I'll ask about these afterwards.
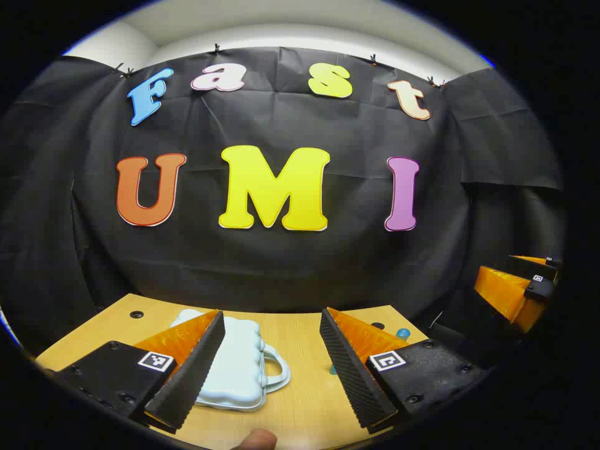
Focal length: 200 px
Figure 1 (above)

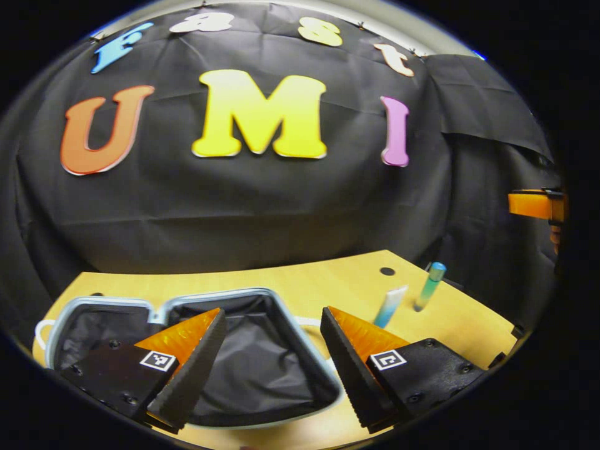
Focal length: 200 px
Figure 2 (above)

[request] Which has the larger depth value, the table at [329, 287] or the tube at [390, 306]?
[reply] The table.
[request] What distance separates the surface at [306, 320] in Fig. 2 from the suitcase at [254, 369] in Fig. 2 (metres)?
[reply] Approximately 0.135m.
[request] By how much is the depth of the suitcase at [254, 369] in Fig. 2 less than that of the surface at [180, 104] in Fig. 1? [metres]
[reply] 0.305m.
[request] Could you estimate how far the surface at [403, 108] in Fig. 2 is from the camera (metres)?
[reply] Approximately 0.577m.
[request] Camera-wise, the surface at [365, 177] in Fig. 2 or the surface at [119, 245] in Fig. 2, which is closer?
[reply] The surface at [119, 245] in Fig. 2.
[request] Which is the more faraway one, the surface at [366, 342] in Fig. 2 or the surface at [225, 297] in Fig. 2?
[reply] The surface at [225, 297] in Fig. 2.
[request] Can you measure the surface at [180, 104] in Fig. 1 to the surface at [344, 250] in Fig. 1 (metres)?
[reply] Approximately 0.850m.
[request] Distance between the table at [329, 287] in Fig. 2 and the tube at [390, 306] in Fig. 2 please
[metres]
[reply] Approximately 0.221m.
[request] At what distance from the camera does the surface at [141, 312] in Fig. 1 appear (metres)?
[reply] Approximately 0.455m.
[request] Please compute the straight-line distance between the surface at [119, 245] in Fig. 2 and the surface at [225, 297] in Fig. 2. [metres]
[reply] Approximately 0.358m.
